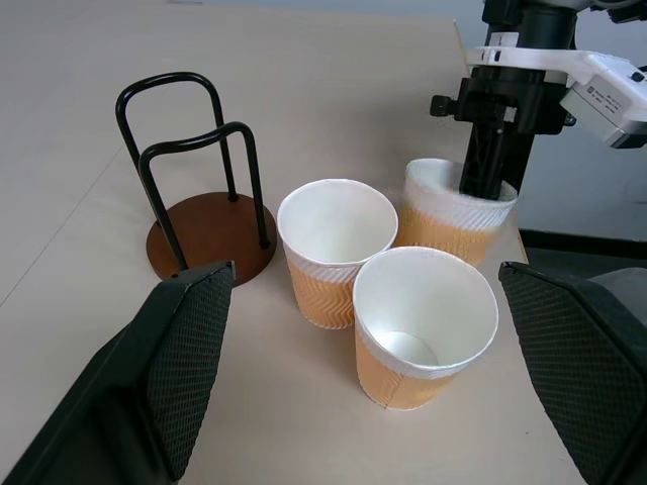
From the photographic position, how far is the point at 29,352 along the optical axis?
0.257 metres

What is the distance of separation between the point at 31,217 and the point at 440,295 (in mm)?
337

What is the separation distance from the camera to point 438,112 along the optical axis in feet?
0.857

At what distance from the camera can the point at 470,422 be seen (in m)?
0.234

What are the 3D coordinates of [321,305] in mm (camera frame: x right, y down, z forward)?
(-1, 38, 247)

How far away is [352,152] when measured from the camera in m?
0.404

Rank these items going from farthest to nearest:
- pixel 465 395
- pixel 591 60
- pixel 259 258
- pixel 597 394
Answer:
pixel 259 258 > pixel 465 395 > pixel 591 60 > pixel 597 394

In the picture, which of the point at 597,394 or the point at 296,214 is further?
the point at 296,214

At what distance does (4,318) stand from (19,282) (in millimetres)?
31

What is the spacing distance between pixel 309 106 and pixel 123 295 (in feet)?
0.948

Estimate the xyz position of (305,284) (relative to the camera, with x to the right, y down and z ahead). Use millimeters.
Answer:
(-11, 24, 237)

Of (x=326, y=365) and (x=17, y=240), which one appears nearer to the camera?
(x=326, y=365)

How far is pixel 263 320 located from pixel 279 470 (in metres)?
0.095

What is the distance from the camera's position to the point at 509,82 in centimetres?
23.1

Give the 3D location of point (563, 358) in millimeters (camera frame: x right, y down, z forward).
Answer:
(47, 22, 77)

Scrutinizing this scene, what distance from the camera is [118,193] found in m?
0.358

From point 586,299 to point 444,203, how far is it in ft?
0.630

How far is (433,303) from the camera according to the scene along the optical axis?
234mm

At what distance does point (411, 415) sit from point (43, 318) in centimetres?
25.4

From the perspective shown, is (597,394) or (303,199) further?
(303,199)

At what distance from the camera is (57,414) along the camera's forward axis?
56 mm

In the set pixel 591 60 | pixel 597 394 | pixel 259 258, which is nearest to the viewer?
pixel 597 394

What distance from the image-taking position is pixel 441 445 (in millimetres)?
226
